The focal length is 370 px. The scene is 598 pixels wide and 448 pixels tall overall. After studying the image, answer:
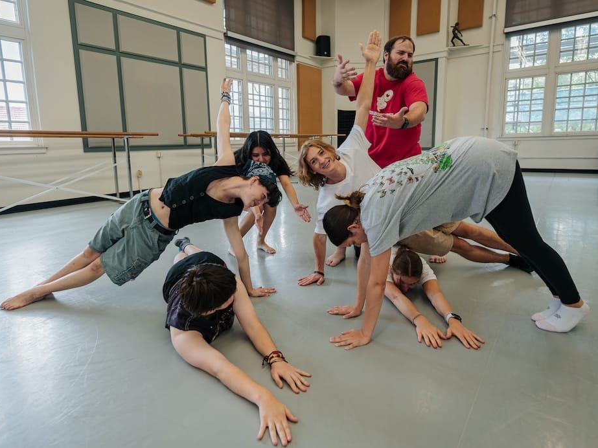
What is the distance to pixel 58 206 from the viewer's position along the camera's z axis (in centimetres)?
512

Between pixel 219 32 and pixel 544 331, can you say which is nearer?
pixel 544 331

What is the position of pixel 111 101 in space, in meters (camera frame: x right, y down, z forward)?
(-2.77, -1.80, 5.45)

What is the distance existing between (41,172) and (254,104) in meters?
4.78

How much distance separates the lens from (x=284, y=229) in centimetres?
359

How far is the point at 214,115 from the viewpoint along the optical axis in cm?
699

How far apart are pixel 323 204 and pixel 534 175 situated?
789cm

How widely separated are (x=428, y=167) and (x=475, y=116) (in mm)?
9139

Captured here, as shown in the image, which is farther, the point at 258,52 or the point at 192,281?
the point at 258,52

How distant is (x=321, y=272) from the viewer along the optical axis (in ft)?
7.27

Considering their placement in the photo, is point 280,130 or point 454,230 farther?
point 280,130

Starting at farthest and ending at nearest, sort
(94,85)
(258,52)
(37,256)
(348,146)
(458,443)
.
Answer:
(258,52), (94,85), (37,256), (348,146), (458,443)

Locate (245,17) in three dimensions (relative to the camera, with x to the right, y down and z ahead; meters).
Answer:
(-1.11, -4.32, 7.66)

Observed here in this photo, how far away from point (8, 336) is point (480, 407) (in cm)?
183

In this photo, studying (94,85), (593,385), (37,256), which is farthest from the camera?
(94,85)

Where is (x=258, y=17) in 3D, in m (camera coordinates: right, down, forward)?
(-0.87, -4.50, 7.97)

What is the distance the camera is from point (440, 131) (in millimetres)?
9439

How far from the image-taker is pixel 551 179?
7.15 metres

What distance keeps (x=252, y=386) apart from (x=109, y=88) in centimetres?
561

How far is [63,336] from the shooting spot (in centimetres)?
157

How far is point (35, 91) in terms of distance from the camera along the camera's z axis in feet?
15.5

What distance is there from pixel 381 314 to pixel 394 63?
1.45 m

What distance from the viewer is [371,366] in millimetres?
1296
